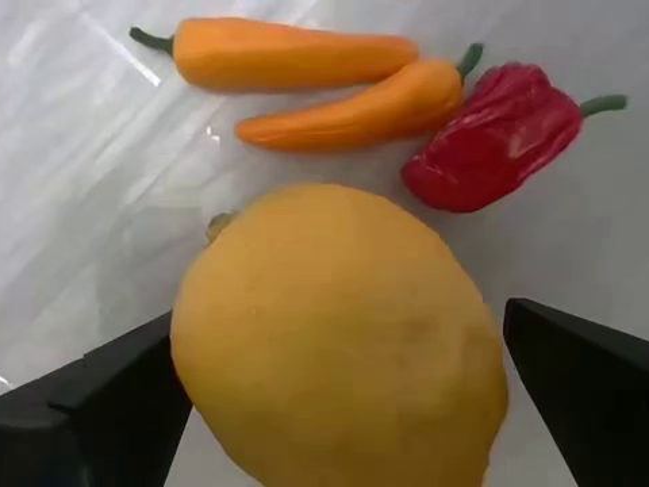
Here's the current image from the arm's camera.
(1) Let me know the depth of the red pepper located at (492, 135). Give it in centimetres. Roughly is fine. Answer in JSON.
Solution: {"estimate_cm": 9}
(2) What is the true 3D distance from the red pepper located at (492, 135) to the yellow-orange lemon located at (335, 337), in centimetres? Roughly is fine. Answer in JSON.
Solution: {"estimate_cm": 5}
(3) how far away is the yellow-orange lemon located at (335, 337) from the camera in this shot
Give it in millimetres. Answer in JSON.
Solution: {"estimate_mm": 68}
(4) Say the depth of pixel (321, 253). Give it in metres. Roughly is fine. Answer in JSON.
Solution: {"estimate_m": 0.07}
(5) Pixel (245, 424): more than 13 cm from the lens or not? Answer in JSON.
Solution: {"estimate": false}
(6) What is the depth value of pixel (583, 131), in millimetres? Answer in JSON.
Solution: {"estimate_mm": 114}
